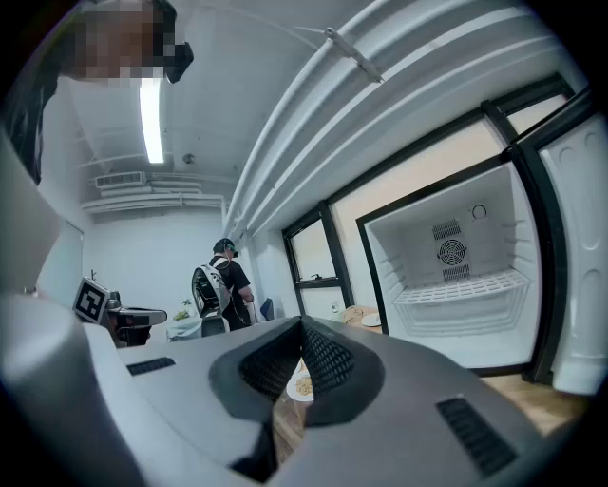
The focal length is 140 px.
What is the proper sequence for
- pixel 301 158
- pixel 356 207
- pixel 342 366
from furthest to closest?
pixel 356 207 > pixel 301 158 > pixel 342 366

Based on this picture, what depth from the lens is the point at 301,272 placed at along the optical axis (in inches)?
80.85

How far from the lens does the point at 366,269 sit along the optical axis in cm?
124.9

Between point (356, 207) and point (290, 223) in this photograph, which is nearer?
point (356, 207)

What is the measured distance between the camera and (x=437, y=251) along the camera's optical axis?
1.219ft

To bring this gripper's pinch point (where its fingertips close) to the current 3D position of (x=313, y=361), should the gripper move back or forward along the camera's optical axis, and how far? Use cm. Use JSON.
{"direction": "back", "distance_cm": 2.2}

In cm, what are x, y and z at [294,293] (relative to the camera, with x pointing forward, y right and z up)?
(207.6, -13.8, -71.1)

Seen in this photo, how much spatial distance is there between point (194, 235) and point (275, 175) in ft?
6.472

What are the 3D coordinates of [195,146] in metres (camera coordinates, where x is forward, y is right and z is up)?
(1.568, -1.591, 1.456)

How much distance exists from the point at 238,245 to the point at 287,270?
1224mm

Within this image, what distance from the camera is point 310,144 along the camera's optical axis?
97.0 centimetres

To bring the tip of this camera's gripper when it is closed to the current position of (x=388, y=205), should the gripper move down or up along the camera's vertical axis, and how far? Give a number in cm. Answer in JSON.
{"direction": "up", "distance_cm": 15.0}

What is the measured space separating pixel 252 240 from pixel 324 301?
168.7 cm

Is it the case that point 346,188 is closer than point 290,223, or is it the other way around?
point 346,188

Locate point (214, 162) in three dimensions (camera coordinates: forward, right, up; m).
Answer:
(1.991, -1.499, 1.407)

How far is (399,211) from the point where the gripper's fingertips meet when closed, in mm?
328

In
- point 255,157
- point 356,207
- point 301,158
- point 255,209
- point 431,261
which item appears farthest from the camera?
point 255,209

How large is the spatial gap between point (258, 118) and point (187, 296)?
2847mm

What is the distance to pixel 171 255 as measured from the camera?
6.167 feet

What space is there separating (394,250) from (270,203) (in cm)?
153.1

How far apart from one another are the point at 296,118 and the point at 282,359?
115.0 centimetres

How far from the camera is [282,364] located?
7.9 cm

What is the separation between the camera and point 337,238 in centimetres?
146.4

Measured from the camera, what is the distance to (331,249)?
58.15 inches

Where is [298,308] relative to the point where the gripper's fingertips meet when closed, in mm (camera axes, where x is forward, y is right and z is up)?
(1942, -61, -889)

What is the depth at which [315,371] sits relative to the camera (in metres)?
0.081

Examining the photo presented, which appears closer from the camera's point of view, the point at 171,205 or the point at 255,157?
the point at 255,157
